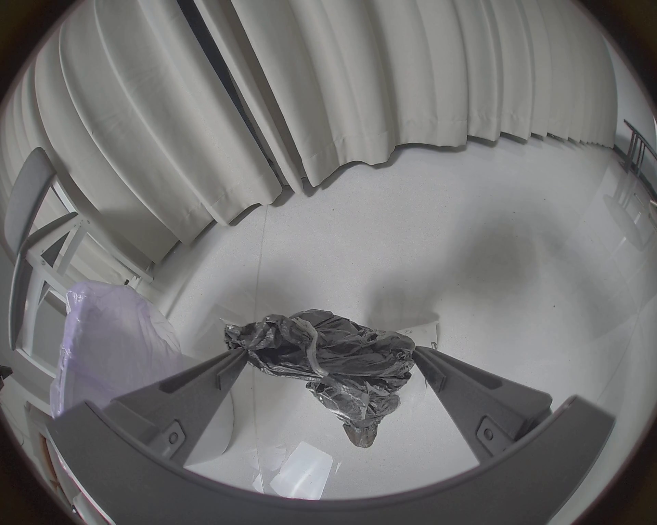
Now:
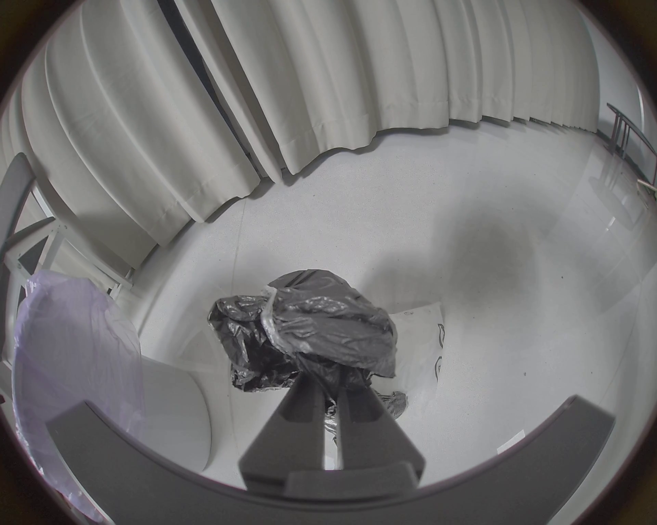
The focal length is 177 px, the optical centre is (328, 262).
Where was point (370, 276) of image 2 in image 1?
[381, 293]
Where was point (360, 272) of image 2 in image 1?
[372, 289]
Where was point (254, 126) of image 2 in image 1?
[279, 141]
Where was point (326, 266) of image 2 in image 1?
[341, 280]
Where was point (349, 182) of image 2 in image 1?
[366, 198]
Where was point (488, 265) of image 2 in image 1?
[486, 290]
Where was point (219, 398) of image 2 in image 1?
[242, 389]
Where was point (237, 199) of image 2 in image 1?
[259, 205]
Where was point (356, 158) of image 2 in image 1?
[374, 173]
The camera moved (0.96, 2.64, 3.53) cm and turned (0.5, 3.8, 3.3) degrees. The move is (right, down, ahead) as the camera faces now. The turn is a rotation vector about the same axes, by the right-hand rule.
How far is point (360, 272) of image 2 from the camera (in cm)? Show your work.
In image 1: (372, 289)
Lens distortion: small
With the camera's turn undone = (372, 289) rotated by (-0.5, -3.8, -3.3) degrees = (361, 288)
Disparity in y = 288 - 272 = 16 px
Pixels from centre = 288 - 262 = 26 px
Depth = (focal length * move down - pixels from centre * move ahead) / disparity = (177 * 2.64 - 26 * 3.53) / 16 = (467.28 - 91.78) / 16 = 375.5 / 16 = 23.5 cm
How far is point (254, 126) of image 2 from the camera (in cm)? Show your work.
In image 1: (279, 141)
Lens distortion: too large to triangulate
Depth ~ 30.5 cm
